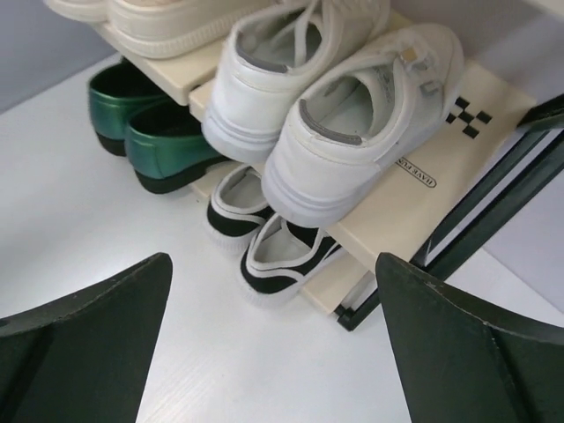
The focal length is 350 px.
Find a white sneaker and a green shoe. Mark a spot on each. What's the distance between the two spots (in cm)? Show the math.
White sneaker: pixel (278, 48), depth: about 25.2 cm
Green shoe: pixel (171, 154), depth: about 42.7 cm
Difference across the image: about 14.3 cm
Depth difference = 42.7 - 25.2 = 17.5 cm
Total distance = sqrt(difference across the image^2 + depth difference^2) = sqrt(14.3^2 + 17.5^2) = 22.6 cm
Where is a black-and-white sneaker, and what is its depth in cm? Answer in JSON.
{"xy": [286, 253], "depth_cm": 38.7}
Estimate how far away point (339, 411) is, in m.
0.41
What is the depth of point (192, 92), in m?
0.30
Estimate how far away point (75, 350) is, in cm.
7.9
